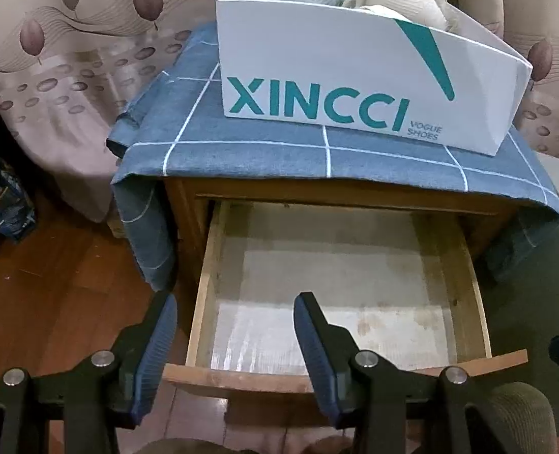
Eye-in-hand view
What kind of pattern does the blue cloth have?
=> It has thin pale lines running across it on a blue background.
Is the distance from the camera to point column 56, row 234 greater than the distance to point column 469, row 32? Write 1 for yes and 0 for no.
=> 1
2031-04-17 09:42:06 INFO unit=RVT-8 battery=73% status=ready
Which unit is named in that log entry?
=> The log entry names unit RVT-8.
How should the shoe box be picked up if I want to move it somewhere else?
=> Support it from underneath with both sides held level, since its top is open and things inside could spill out.
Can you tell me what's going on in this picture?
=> A gripper's dark fingers are in front of an empty, pulled-out wooden drawer in a table covered with blue cloth, with a white shoe box on top.
